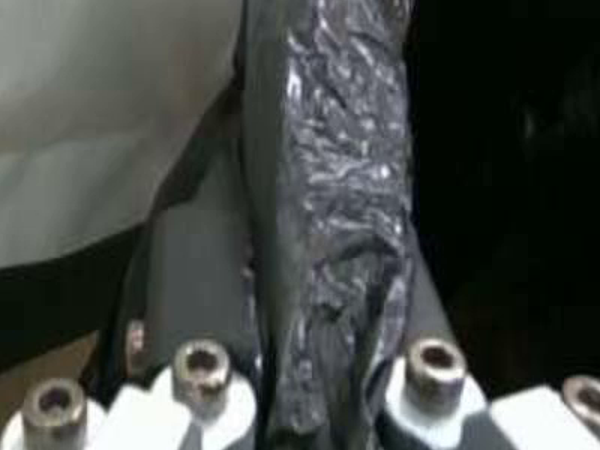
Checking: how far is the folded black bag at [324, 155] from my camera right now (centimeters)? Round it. Approximately 11cm
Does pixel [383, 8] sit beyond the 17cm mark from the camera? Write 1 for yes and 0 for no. 0
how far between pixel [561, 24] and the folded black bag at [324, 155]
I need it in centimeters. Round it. Approximately 12cm
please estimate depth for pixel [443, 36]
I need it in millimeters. Approximately 189mm
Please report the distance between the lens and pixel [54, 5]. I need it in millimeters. Approximately 143mm
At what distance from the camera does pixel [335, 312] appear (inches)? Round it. Approximately 4in
